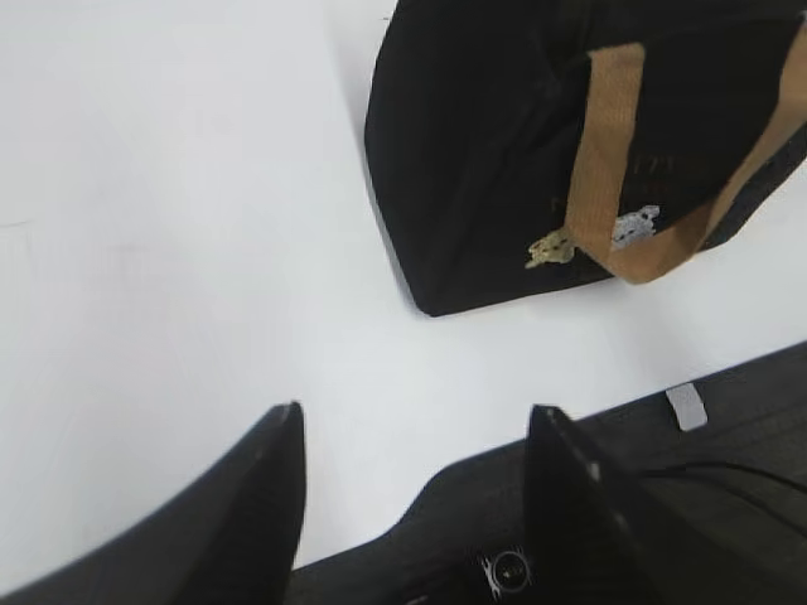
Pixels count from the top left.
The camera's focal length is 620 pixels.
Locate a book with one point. book not visible
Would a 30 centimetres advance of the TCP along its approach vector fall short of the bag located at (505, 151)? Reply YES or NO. NO
